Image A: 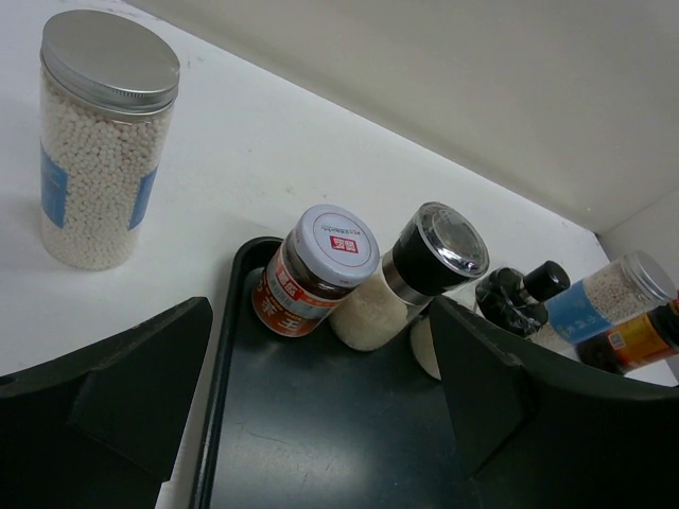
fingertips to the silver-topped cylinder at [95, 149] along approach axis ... 8.7 cm
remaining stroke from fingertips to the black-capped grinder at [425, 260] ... 8.9 cm
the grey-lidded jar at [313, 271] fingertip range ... 11.5 cm
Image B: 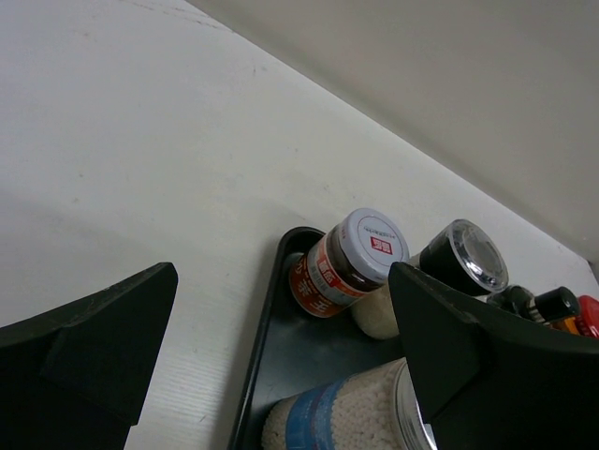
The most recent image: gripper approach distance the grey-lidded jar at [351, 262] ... 7.0 cm
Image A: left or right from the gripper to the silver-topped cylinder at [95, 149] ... left
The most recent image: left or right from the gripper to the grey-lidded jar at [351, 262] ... right
